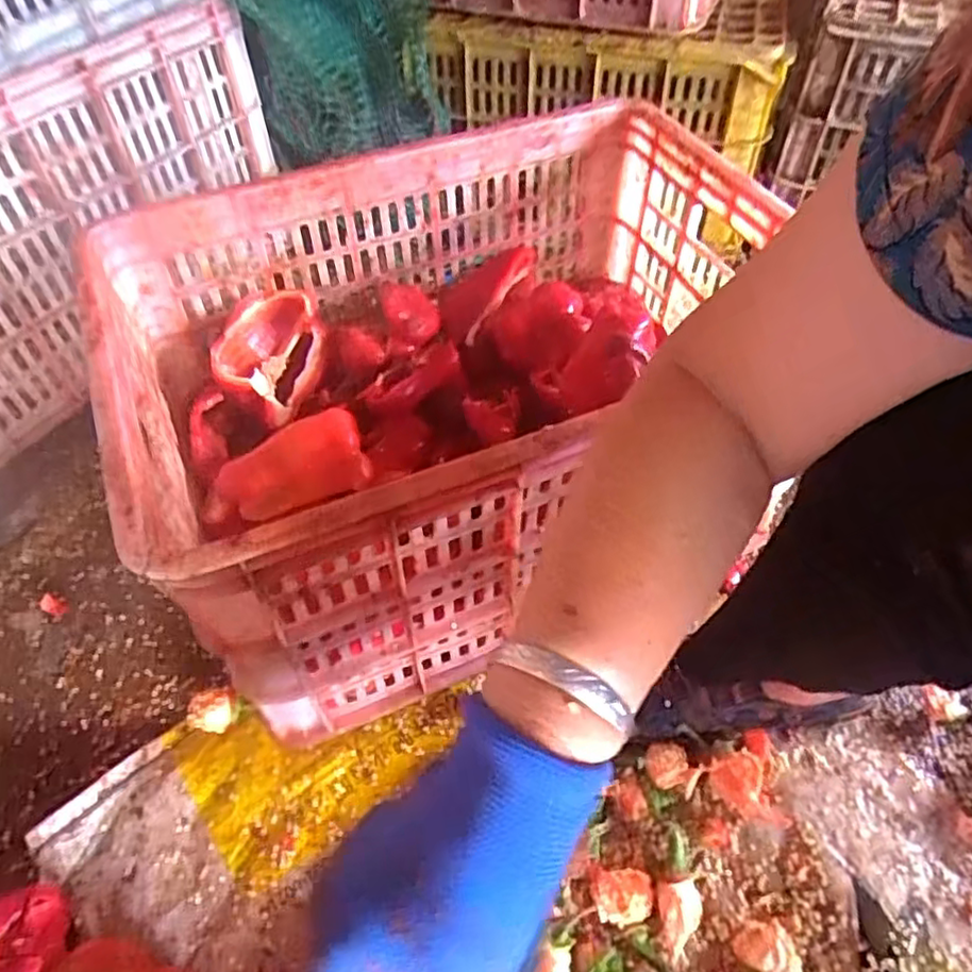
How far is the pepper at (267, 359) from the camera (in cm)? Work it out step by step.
Endpoints: (274, 291), (274, 428)
Physical size ≈ 12.4 cm
Size in the image = 428 − 291 = 137 px
Focal length ≈ 710 px
Depth = focal length × physical size / size in the image = 710 × 12.4 / 137 = 64.3 cm
